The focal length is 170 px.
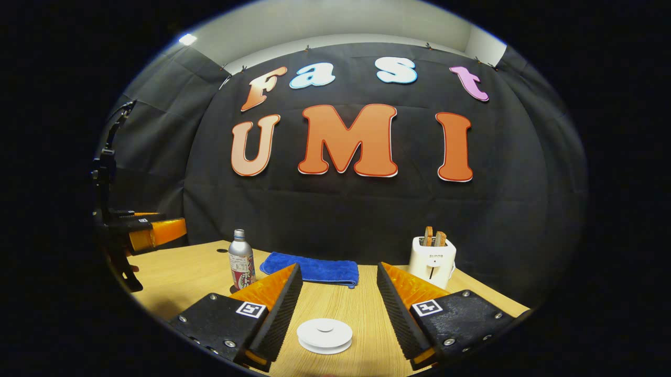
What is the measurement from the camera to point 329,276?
48.2cm

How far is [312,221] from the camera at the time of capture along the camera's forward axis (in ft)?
2.060

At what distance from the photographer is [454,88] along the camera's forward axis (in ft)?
1.495

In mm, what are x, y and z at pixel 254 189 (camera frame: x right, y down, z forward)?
(-370, -16, 682)

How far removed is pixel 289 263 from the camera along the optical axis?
0.539m

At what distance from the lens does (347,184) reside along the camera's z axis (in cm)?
59.4

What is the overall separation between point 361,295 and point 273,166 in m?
0.629

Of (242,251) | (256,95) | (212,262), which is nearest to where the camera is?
(242,251)

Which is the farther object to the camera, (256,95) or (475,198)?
(256,95)

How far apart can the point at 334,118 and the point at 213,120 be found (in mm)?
857

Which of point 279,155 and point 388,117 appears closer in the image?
point 388,117

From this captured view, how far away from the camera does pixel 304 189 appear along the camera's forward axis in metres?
0.630

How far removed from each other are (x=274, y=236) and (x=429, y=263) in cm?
60.4

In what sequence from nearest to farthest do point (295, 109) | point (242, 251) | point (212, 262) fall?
point (242, 251) → point (212, 262) → point (295, 109)

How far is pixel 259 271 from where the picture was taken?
487 millimetres

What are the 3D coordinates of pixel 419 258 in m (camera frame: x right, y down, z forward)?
(0.210, 0.192, 0.360)

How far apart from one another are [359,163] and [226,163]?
673 millimetres

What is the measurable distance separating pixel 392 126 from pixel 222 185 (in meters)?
0.862

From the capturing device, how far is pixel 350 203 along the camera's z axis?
0.594 meters

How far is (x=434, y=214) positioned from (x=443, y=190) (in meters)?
0.105

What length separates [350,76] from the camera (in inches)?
22.97

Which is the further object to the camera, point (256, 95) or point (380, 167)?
point (256, 95)

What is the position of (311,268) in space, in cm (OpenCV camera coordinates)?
(-8.9, 30.1, 52.8)
